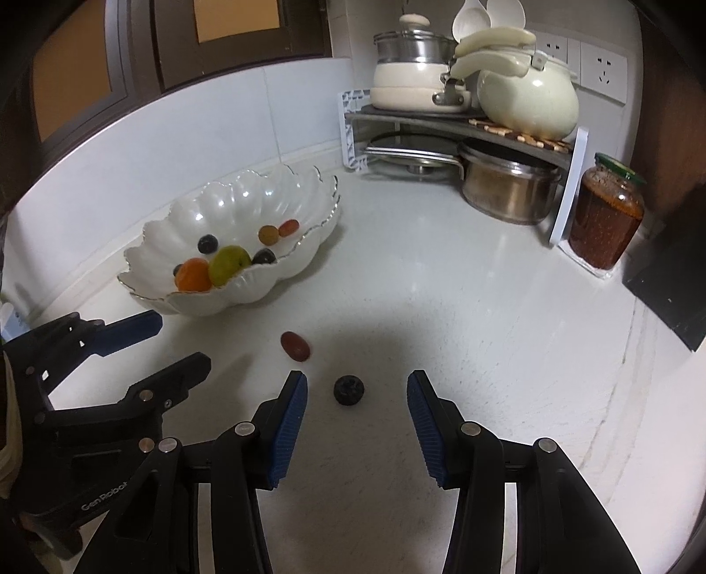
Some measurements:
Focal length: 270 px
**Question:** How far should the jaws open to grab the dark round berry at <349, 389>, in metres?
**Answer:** Approximately 0.021 m.

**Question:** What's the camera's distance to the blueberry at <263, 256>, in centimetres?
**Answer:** Maybe 27.0 cm.

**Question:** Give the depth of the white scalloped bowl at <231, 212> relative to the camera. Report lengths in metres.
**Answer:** Depth: 0.369 m.

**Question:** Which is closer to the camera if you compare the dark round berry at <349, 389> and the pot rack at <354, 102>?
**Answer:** Going with the dark round berry.

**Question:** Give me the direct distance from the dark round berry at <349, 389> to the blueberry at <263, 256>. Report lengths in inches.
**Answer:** I'd say 6.6 in.

